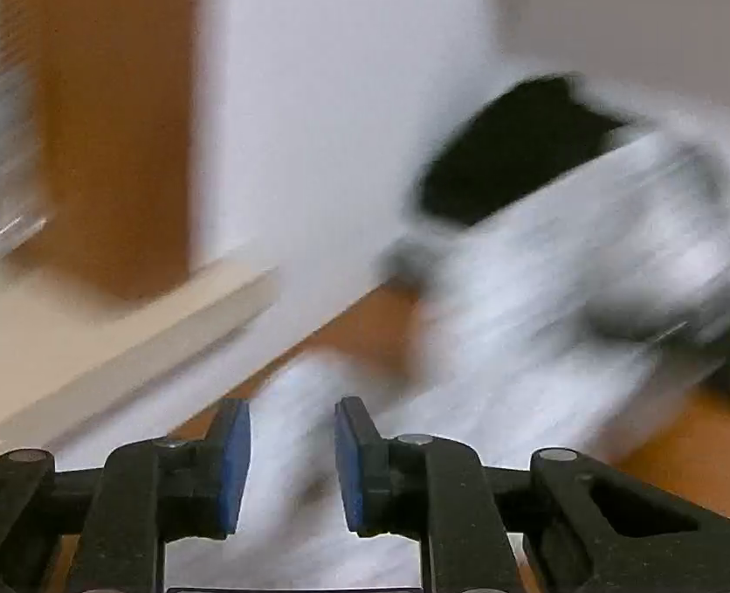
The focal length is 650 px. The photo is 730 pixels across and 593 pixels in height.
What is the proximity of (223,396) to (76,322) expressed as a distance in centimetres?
16.4

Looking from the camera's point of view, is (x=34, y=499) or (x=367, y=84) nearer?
(x=34, y=499)

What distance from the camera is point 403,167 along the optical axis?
0.606m

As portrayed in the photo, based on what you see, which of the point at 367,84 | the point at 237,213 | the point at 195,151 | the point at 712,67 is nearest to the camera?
the point at 195,151

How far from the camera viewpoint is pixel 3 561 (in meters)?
0.062

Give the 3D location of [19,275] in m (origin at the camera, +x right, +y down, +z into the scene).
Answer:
(-0.193, -0.010, 0.333)

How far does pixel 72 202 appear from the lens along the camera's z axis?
12.22 inches

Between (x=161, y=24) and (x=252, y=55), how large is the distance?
0.316 ft

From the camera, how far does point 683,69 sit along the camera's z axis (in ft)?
2.364

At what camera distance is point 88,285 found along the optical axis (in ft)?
1.087

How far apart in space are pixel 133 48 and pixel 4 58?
0.241 feet

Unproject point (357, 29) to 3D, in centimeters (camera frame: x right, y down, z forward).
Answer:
(-0.3, -20.0, 46.6)

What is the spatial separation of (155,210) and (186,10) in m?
0.102

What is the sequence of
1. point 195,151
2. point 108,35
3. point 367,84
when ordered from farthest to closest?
point 367,84 → point 195,151 → point 108,35

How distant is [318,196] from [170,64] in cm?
20.6

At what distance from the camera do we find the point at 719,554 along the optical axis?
6.7cm

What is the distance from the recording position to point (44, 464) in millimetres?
84

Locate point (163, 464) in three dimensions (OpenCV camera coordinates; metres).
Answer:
(-0.029, 0.025, 0.092)

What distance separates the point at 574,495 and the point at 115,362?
9.63 inches

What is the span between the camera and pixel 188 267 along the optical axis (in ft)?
1.141

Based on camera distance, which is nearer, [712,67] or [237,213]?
[237,213]

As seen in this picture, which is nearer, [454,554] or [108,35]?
[454,554]

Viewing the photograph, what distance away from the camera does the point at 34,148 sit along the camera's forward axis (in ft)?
0.960
